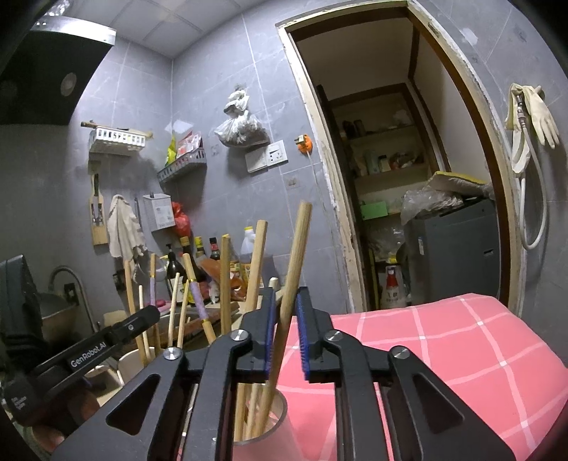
**does the camera sit more than 50 centimetres from the spot at pixel column 203, row 162
Yes or no?**
Yes.

**Camera distance of the spot at pixel column 247, row 389? Reply in plain English.**
Approximately 12.3 centimetres.

**I want the one farther from the camera, the spot at pixel column 173, row 117 or the spot at pixel column 307, row 106. Reply in plain English.**
The spot at pixel column 173, row 117 lies farther out.

**Please determine how far apart the spot at pixel column 173, row 117 and the spot at pixel column 247, row 389 are. Reply in plain English.**
About 133.6 centimetres.

